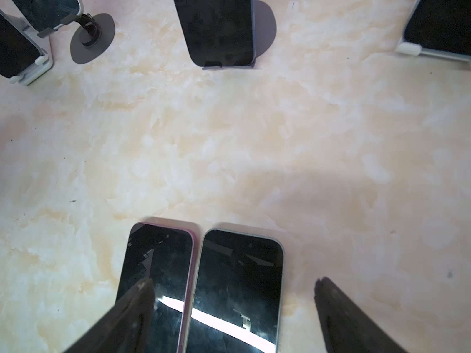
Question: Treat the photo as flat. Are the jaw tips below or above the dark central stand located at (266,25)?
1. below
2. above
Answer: 1. below

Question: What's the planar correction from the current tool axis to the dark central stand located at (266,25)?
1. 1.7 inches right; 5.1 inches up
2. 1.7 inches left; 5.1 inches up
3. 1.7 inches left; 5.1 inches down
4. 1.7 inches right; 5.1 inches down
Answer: 1. 1.7 inches right; 5.1 inches up

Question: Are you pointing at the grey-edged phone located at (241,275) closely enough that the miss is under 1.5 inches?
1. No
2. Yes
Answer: 1. No

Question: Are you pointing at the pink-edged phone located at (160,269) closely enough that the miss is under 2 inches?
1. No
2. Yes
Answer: 1. No

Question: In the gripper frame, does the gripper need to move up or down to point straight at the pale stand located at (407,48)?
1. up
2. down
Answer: 1. up

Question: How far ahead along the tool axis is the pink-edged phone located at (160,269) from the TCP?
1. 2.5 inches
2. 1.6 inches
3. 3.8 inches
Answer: 1. 2.5 inches

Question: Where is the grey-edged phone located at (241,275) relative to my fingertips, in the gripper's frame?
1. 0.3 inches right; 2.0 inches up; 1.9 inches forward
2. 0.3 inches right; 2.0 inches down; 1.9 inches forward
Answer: 2. 0.3 inches right; 2.0 inches down; 1.9 inches forward

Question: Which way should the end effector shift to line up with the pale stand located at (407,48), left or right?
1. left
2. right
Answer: 2. right

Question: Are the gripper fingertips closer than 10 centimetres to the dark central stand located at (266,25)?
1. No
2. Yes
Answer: 1. No

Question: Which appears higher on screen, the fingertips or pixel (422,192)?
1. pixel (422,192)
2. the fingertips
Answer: 1. pixel (422,192)

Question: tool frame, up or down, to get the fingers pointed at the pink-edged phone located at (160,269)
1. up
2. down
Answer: 2. down

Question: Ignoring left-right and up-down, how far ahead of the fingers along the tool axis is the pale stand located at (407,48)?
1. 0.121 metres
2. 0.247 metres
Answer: 1. 0.121 metres

